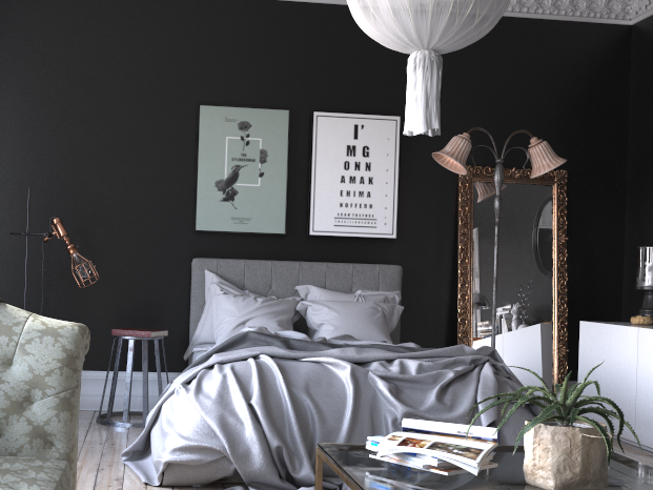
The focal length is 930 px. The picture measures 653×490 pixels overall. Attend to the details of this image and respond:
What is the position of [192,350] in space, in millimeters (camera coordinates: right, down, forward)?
(-1028, 813, 7103)

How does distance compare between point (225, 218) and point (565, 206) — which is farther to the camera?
point (565, 206)

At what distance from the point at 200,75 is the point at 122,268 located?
1.76 metres

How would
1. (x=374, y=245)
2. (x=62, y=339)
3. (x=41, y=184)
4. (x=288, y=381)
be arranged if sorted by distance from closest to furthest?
(x=62, y=339) < (x=288, y=381) < (x=41, y=184) < (x=374, y=245)

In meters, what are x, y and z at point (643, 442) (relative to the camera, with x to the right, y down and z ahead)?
(2.27, 1.42, 6.84)

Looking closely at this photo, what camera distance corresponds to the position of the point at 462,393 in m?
5.36

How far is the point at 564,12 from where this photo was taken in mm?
8462

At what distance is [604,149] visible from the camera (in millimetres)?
8549

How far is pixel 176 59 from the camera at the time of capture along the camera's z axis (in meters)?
7.83

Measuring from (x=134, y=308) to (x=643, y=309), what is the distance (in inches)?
163

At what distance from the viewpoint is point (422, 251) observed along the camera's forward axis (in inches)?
323

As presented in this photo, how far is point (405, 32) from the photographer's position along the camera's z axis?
427 centimetres

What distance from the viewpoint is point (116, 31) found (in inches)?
305

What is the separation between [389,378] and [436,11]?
2160 millimetres

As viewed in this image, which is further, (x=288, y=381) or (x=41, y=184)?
(x=41, y=184)

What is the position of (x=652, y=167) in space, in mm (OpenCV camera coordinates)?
(2761, -652, 8169)

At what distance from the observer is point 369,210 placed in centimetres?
807

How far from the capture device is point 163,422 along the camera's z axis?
5245mm

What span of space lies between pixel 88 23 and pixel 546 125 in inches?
160

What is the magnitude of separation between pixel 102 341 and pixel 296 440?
3.19 metres

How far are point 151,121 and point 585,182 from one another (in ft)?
12.7

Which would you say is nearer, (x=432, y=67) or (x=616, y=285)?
(x=432, y=67)

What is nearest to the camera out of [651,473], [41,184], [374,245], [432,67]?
[651,473]
